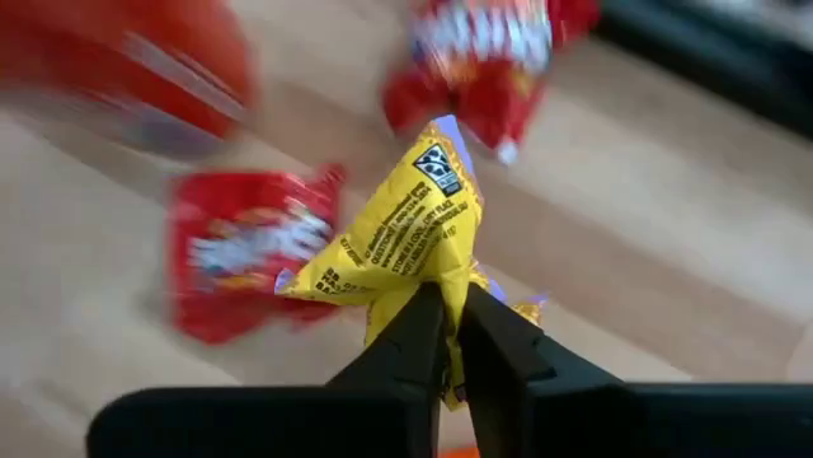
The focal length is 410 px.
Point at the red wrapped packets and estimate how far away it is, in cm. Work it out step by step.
Position in the image: (241, 248)
Endpoints: (254, 170), (263, 324)
Span in pixels = √((263 − 254)² + (324 − 170)²) = 154 px
Physical span ≈ 5.9 cm
Distance from the camera = focal length × physical span / span in pixels = 410 × 5.9 / 154 = 15.7 cm
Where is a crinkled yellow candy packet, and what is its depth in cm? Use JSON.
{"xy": [405, 229], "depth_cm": 9.4}
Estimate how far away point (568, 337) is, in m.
0.156
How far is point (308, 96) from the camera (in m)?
0.169
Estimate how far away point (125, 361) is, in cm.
16.8
